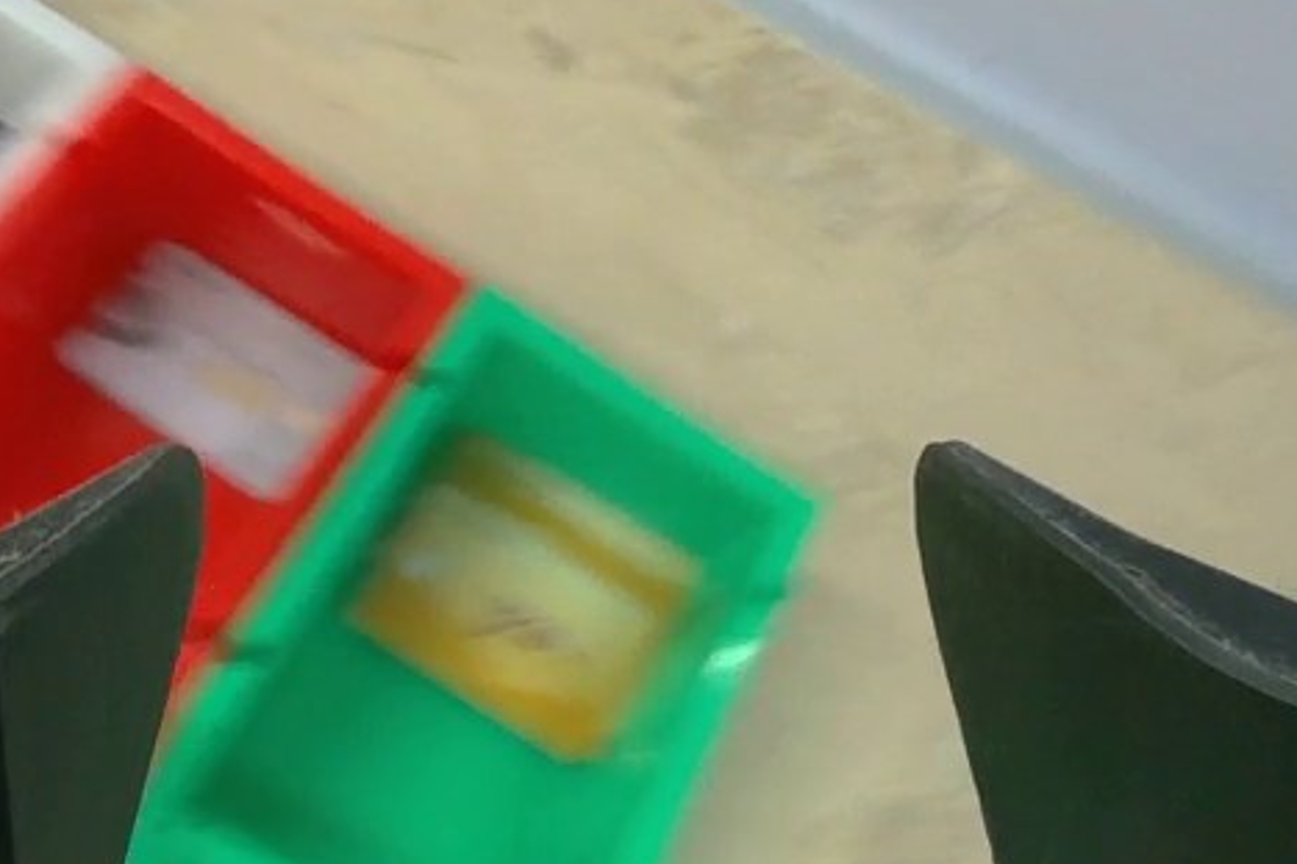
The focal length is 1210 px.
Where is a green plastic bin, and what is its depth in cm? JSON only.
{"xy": [420, 857], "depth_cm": 35.5}
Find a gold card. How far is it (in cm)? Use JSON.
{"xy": [526, 593], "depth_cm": 38.9}
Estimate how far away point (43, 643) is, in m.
0.104
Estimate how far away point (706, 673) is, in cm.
32.6
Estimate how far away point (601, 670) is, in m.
0.386
